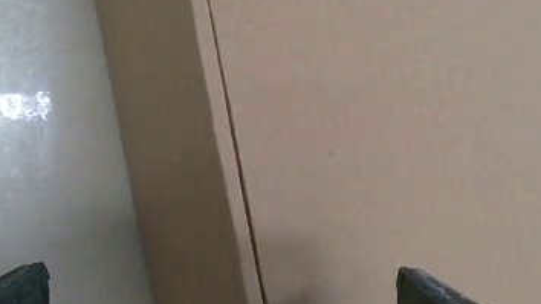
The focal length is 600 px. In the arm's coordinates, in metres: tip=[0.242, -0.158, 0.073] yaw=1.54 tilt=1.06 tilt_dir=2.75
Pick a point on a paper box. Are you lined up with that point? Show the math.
Paper box: at (367, 86)
Going straight down, the gripper lands at: (129, 271)
Offset right in the image: about 0.049 m
Offset up in the image: about 0.057 m
Image right, in the arm's axes = (cos(yaw), sin(yaw)) = (cos(1.54), sin(1.54)) = (0.031, 1.000)
Image up, in the arm's axes = (-sin(yaw), cos(yaw)) = (-1.000, 0.031)
Move = offset right * image right + offset up * image up = 0.049 * (0.031, 1.000) + 0.057 * (-1.000, 0.031) = (-0.055, 0.051) m
Goal = tip + move = (0.242, -0.158) + (-0.055, 0.051) = (0.187, -0.107) m
Length of the move = sqrt((-0.055)^2 + 0.051^2) = 0.075 m
Lined up (within 0.02 m)? 0.075 >= 0.02, so no
